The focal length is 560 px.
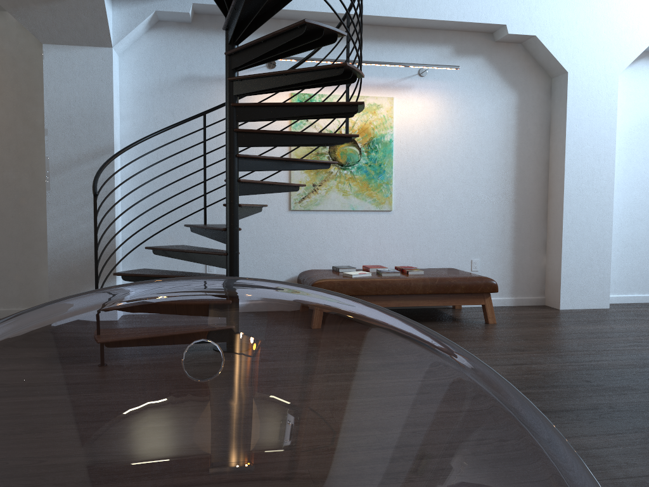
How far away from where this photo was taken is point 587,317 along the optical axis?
5.70 meters

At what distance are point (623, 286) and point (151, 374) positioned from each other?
7085 mm

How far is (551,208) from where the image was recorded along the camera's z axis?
6.27 meters

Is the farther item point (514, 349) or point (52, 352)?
point (514, 349)

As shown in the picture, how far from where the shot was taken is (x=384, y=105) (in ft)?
19.5

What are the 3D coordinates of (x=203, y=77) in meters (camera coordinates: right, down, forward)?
(-1.21, -1.65, 5.61)

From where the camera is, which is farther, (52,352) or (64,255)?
(64,255)

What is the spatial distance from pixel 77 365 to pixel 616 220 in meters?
7.01

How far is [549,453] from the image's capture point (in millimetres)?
416

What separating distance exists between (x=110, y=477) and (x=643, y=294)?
7.31 meters

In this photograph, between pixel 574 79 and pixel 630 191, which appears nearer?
pixel 574 79

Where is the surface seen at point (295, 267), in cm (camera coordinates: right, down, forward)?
(-30, 26, 589)

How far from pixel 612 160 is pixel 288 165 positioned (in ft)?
12.4

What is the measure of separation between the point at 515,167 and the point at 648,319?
6.75ft

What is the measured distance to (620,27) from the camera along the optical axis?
6033mm

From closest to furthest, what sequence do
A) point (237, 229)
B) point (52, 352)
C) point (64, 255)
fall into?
point (52, 352)
point (237, 229)
point (64, 255)

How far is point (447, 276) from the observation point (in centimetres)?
531

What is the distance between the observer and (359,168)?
593cm

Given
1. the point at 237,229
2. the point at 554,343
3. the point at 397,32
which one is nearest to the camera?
the point at 237,229

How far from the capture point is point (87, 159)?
5.19 metres

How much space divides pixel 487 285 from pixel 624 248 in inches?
92.7

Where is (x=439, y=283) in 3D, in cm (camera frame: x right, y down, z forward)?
(107, 37, 521)

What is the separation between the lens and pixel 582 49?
597 cm
